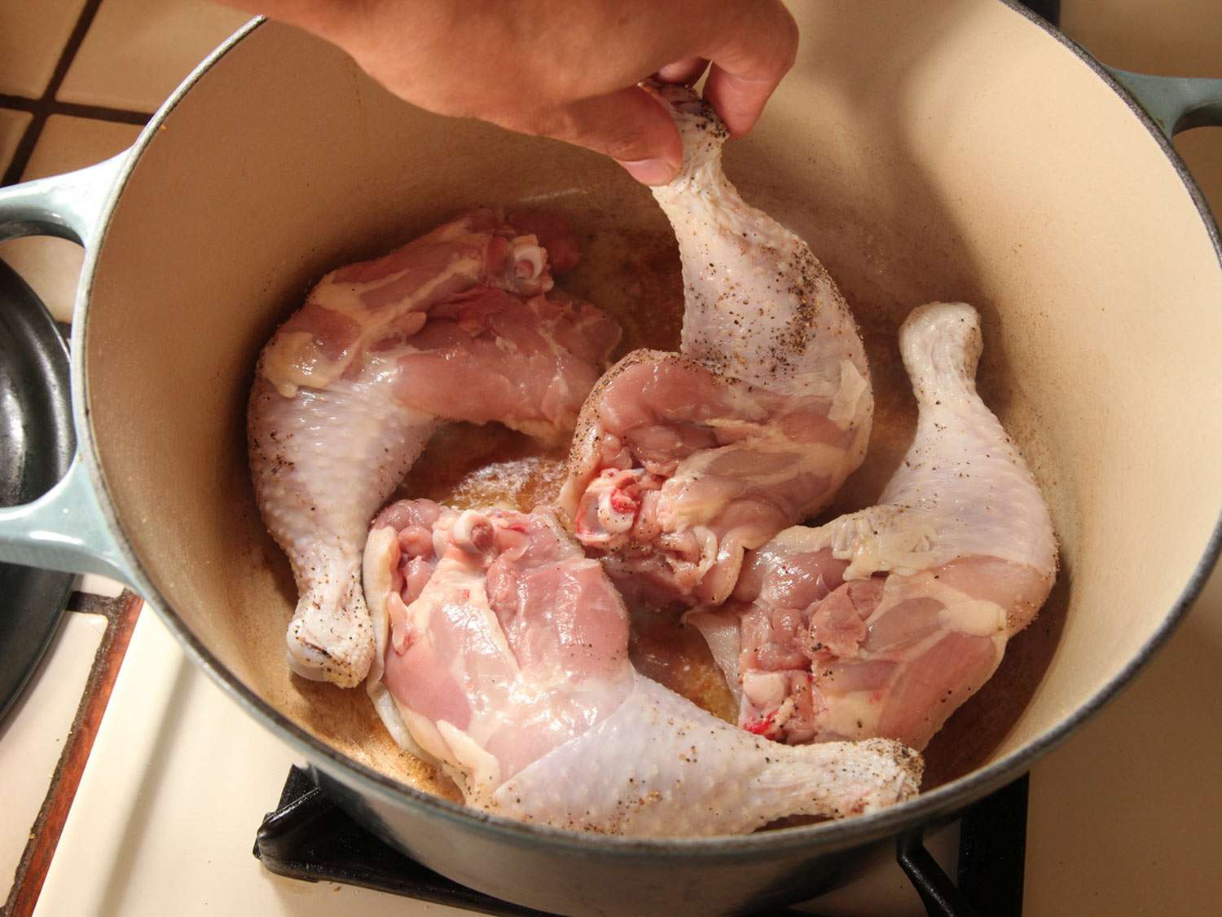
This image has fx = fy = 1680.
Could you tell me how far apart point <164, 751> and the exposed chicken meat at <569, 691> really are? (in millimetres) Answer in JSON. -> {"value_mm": 143}
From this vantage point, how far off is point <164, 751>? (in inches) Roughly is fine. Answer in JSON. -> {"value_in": 21}
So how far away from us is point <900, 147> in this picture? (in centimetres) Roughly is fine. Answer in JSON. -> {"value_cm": 59}
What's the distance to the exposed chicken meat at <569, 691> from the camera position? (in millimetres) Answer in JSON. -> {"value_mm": 498}
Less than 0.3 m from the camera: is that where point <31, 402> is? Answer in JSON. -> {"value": false}
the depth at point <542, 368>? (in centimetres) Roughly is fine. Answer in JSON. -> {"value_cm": 59}
